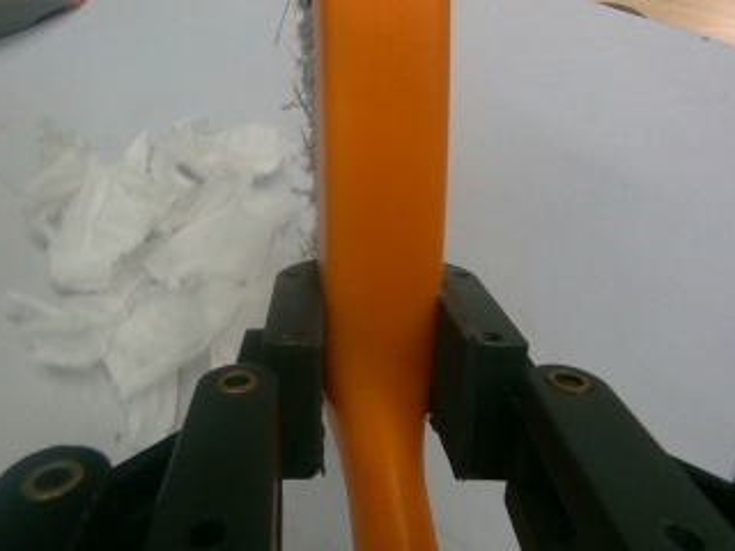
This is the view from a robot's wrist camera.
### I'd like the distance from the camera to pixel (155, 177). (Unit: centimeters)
24.2

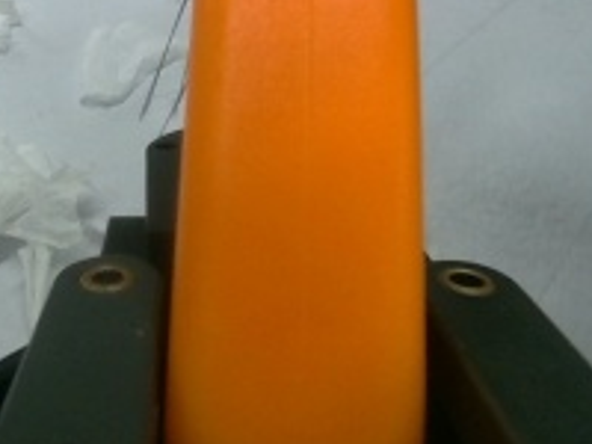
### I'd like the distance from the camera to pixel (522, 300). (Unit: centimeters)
8.2

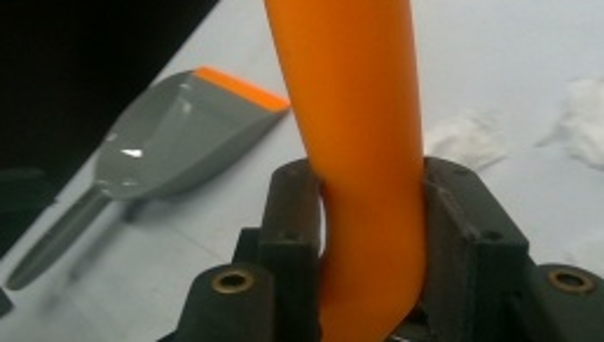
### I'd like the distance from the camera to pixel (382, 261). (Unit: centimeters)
9.7

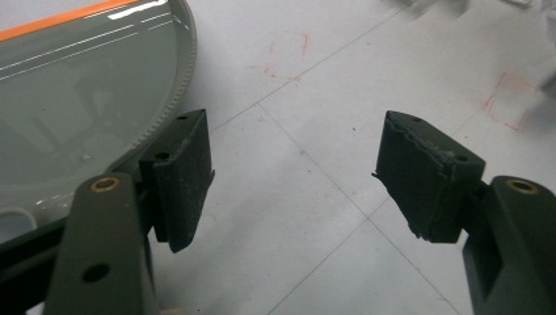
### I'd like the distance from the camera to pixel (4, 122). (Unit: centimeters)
15.8

